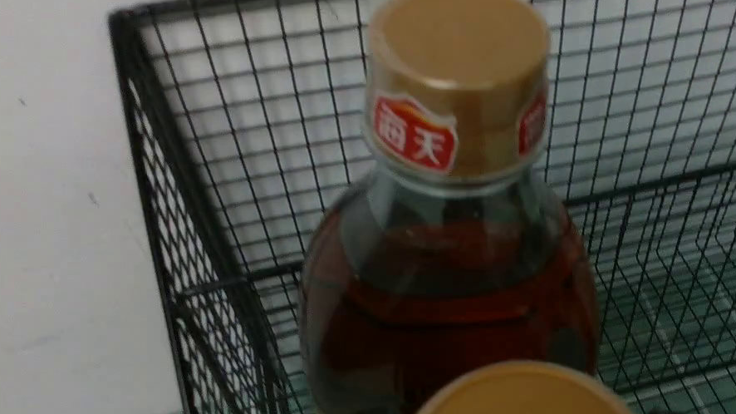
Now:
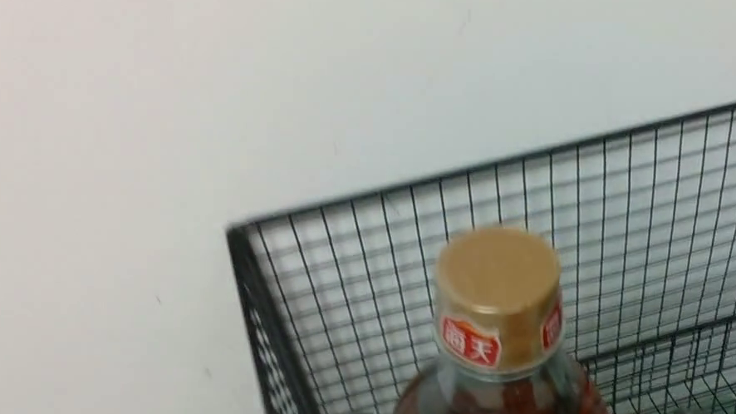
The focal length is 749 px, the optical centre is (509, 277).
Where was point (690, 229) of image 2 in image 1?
[689, 72]
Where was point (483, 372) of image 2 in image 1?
[429, 180]
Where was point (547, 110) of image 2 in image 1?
out of view
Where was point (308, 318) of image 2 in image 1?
[218, 140]
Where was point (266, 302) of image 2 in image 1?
[162, 113]
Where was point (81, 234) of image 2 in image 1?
out of view
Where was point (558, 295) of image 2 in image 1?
[543, 70]
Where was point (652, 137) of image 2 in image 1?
out of view
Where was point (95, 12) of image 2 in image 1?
out of view
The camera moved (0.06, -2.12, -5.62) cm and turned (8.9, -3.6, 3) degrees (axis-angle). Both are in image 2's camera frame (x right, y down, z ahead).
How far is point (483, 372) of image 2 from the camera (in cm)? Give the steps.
Match in image 1: (429, 180)
Lens distortion: small
Corrected for the turn = (429, 180) rotated by (-8.9, 3.6, -3) degrees = (475, 300)
Shift in y = 300 - 372 = -72 px
Pixels from centre = 300 - 277 = 23 px
Depth = (focal length * move down - pixels from centre * move ahead) / shift = (749 * (-2.12) - 23 * (-5.62)) / (-72) = (-1587.88 - (-129.26)) / (-72) = -1458.62 / (-72) = 20.3 cm
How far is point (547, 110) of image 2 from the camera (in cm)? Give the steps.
Match in image 1: out of view, so can't triangulate
Estimated depth ≈ 32.5 cm
